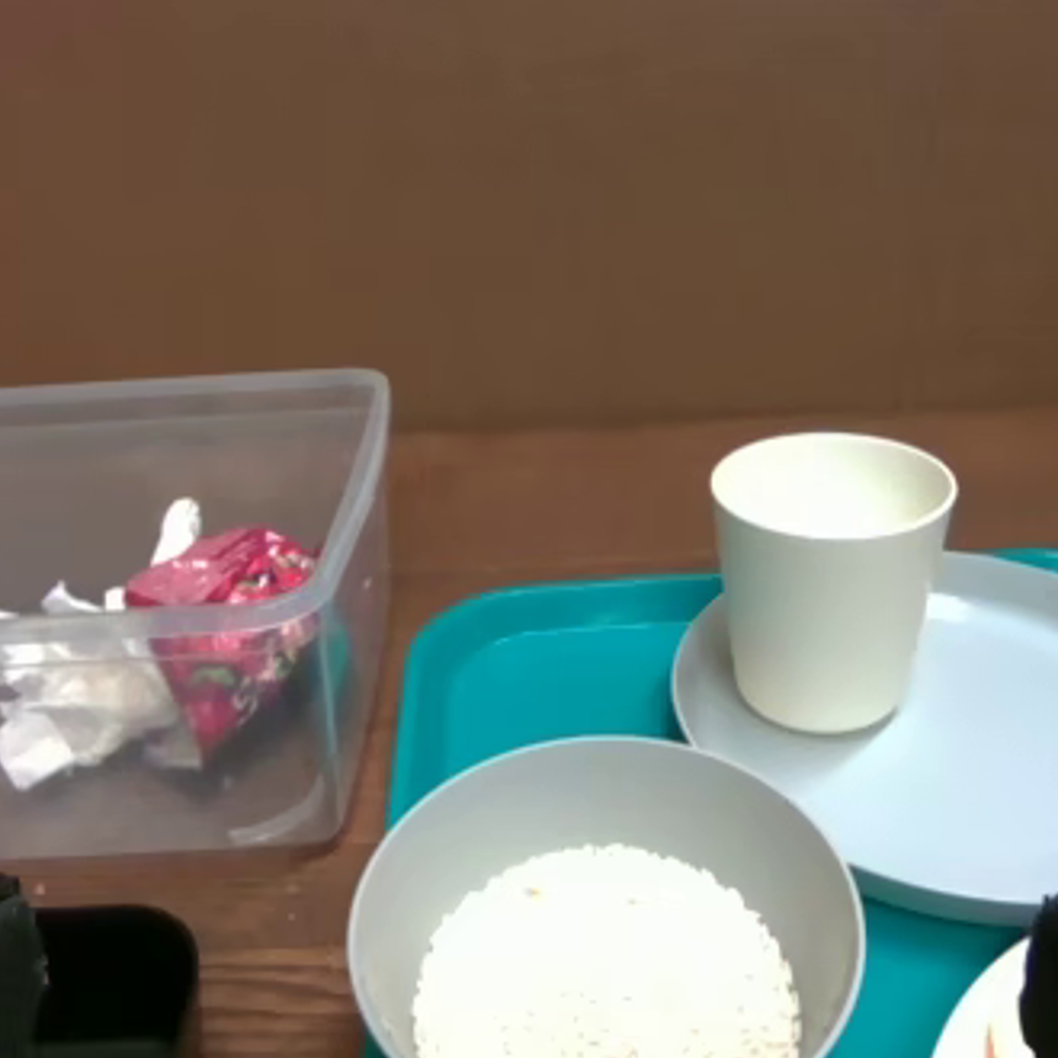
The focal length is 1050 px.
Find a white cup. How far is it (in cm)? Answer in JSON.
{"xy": [835, 498], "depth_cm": 36.0}
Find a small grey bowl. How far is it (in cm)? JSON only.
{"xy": [585, 790], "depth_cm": 30.0}
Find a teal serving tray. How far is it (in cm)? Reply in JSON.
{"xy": [543, 658], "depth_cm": 41.2}
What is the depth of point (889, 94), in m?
0.534
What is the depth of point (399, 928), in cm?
26.6
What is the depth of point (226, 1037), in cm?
27.7
